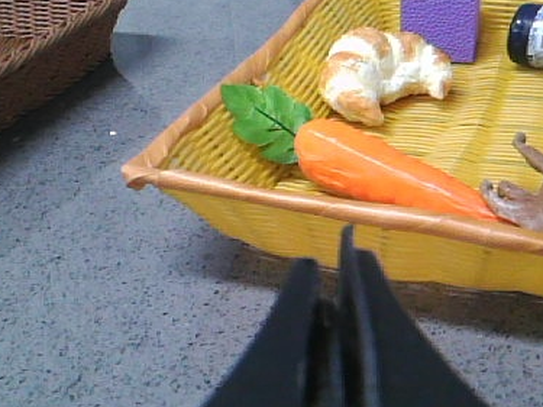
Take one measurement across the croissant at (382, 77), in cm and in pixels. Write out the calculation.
True span ≈ 9.4 cm
Opposite edges: (322, 71), (449, 85)
Span in pixels = √((449 - 322)² + (85 - 71)²) = 128 px
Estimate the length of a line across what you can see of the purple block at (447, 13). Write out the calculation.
True span ≈ 6.2 cm
Opposite edges: (401, 12), (480, 15)
Span in pixels = √((480 - 401)² + (15 - 12)²) = 79 px
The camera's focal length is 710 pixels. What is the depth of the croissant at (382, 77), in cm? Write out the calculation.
Depth = focal length · true span / span in pixels = 710 · 9.4 / 128 = 52.1 cm
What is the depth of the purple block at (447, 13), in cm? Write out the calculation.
Depth = focal length · true span / span in pixels = 710 · 6.2 / 79 = 55.7 cm
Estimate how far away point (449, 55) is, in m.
0.58
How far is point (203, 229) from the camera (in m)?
0.43
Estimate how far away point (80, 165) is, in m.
0.50
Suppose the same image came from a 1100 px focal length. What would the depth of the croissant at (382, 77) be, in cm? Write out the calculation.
Depth = focal length · true span / span in pixels = 1100 · 9.4 / 128 = 80.8 cm
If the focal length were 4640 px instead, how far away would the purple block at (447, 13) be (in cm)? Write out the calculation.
Depth = focal length · true span / span in pixels = 4640 · 6.2 / 79 = 364.2 cm
